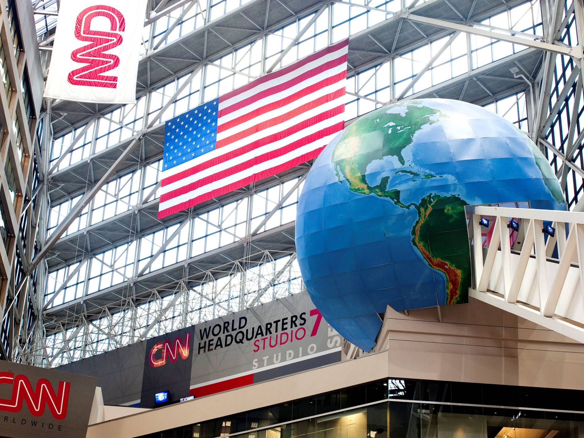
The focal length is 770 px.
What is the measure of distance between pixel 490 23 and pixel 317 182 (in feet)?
71.6

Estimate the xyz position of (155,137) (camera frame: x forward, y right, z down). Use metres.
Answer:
(42.68, -7.57, -4.52)

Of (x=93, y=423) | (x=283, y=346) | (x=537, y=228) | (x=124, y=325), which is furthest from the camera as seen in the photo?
(x=124, y=325)

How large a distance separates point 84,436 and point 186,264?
1866 cm

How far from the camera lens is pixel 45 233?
46.8m

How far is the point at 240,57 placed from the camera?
135ft

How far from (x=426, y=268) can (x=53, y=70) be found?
14301mm

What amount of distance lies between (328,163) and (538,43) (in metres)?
14.8

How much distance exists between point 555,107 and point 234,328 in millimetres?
18830

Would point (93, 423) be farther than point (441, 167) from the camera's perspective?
Yes

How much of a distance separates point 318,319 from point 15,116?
16195 millimetres

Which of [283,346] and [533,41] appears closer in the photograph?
[533,41]

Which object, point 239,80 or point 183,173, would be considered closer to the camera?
point 183,173

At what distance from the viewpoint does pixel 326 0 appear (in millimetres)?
38136

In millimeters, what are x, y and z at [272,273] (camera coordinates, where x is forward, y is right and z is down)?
(39706, -1016, 2832)

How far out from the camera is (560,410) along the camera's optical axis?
15.6m

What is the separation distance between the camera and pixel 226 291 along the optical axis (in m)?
43.0

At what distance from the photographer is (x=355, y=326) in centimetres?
1668

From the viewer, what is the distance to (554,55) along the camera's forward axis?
3241 centimetres

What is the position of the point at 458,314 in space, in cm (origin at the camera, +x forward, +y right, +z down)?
(1587, 347, 199)

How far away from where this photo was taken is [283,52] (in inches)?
1489

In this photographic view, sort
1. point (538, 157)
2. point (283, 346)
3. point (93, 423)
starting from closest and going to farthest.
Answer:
point (538, 157) → point (93, 423) → point (283, 346)

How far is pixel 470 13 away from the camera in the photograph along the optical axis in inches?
1375
